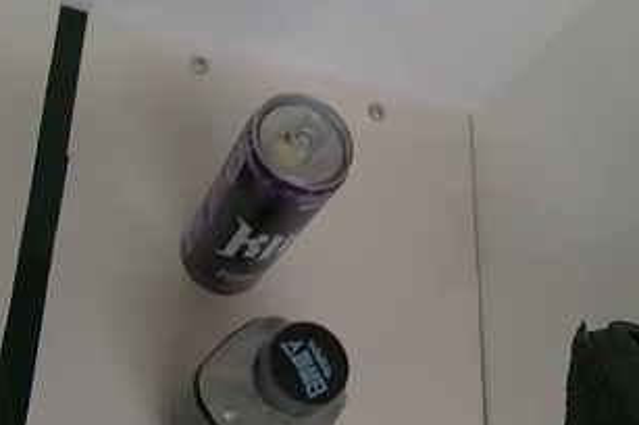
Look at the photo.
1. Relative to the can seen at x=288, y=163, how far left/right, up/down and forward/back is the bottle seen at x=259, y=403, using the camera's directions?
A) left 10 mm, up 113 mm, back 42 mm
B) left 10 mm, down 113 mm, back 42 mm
B) left 10 mm, down 113 mm, back 42 mm
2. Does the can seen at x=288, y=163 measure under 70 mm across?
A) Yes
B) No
A) Yes
